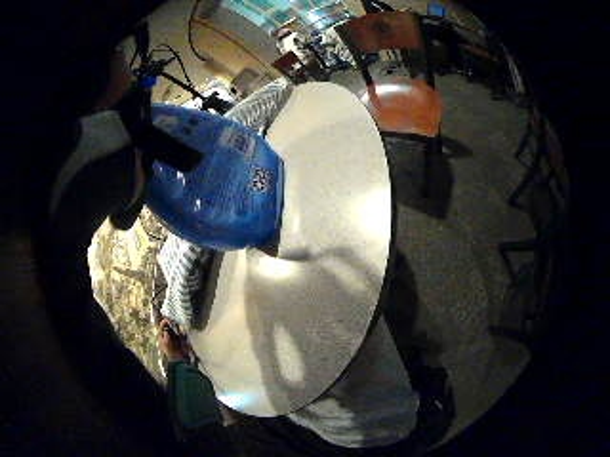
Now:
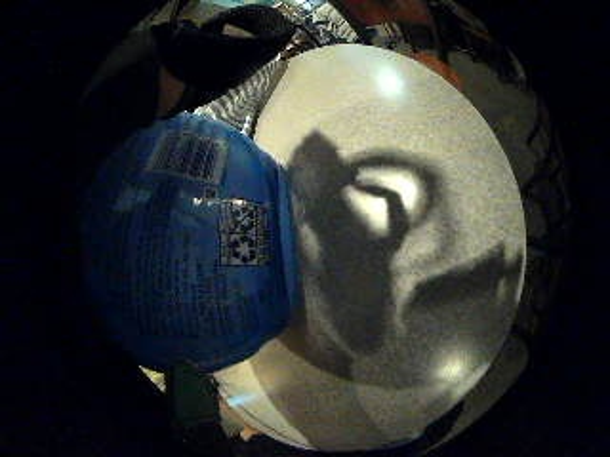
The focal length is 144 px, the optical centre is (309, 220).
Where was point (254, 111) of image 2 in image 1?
[265, 125]
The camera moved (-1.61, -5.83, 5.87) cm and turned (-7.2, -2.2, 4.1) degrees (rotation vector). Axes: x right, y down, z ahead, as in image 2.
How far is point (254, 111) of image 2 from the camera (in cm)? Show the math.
Match in image 1: (265, 125)
Lens distortion: too large to triangulate
Depth by eye ≈ 14.5 cm
